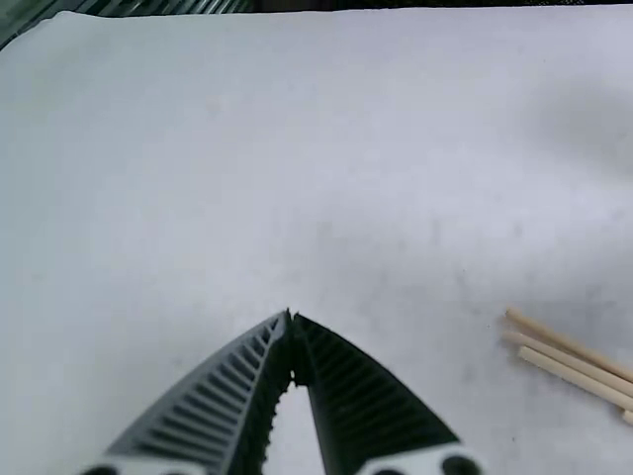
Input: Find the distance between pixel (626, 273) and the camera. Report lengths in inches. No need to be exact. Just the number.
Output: 9
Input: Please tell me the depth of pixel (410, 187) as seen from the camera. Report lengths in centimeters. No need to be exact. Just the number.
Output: 27
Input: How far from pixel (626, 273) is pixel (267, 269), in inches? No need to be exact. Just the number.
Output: 7
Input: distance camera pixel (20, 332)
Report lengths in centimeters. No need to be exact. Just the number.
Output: 25
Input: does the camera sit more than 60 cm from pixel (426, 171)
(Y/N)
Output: N
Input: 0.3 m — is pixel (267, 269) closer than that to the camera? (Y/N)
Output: Y
